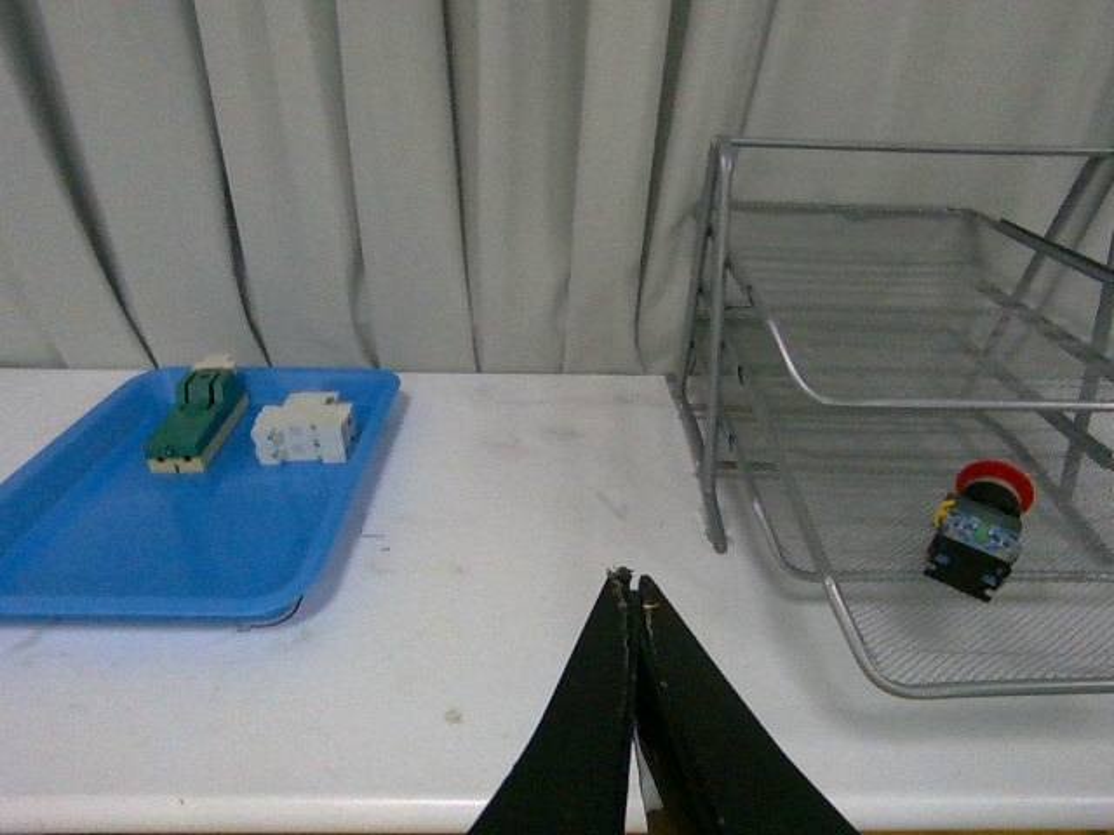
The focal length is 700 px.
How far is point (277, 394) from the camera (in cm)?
69.9
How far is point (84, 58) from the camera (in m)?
0.581
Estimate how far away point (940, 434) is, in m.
0.630
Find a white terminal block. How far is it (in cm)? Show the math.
Pixel: (310, 427)
Endpoints: (253, 428), (353, 426)
Span in pixels = √((353 − 253)² + (428 − 426)²) = 100 px
Physical span ≈ 8.3 cm
Distance from the camera = focal length × physical span / span in pixels = 700 × 8.3 / 100 = 58.1 cm
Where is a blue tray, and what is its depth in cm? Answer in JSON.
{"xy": [110, 538], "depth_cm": 52.2}
